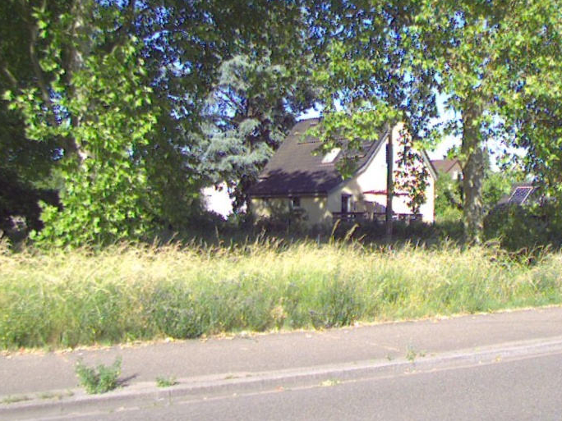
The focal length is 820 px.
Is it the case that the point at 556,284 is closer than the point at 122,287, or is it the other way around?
the point at 122,287

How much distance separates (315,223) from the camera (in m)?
43.6

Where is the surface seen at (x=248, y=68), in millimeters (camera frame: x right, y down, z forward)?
(-1032, -4460, 26847)

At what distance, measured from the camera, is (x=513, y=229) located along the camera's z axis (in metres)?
18.7

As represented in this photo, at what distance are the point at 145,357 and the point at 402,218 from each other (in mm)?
30968

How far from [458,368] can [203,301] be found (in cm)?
339

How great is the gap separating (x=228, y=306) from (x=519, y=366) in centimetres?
371

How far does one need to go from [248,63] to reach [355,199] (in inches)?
824

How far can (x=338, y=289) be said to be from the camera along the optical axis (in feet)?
37.7

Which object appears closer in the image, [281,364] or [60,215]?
[281,364]

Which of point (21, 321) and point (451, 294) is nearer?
point (21, 321)

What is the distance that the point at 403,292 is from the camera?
13.0m

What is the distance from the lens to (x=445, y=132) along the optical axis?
15.7m

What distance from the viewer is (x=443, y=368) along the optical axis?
29.6 feet

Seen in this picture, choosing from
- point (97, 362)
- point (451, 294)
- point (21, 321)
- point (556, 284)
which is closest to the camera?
point (97, 362)

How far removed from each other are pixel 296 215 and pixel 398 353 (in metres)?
35.6

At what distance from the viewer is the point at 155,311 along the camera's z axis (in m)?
10.2

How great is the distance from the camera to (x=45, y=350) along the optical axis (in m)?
9.17

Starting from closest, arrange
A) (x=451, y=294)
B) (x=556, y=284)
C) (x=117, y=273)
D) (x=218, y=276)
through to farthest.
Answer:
(x=117, y=273) → (x=218, y=276) → (x=451, y=294) → (x=556, y=284)

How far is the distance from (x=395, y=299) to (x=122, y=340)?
15.2 ft

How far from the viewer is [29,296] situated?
9254mm

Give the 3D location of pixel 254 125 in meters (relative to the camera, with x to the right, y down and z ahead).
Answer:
(-1.77, -5.53, 56.13)

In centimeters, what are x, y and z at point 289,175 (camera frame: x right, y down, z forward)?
(58, -205, 4973)
